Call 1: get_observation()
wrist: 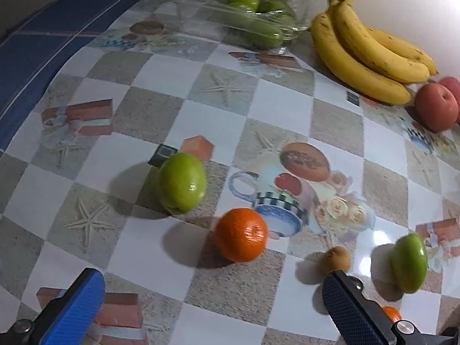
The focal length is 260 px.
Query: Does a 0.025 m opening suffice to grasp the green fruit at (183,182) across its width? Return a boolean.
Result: False
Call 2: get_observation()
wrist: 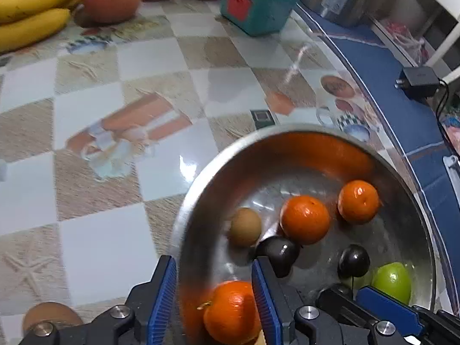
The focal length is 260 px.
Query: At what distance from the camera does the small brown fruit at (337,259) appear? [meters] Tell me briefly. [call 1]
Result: Around 0.183 m.
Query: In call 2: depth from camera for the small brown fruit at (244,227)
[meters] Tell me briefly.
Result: Roughly 0.169 m from the viewpoint.
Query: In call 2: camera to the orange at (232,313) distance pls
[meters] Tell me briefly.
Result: 0.133 m or so.
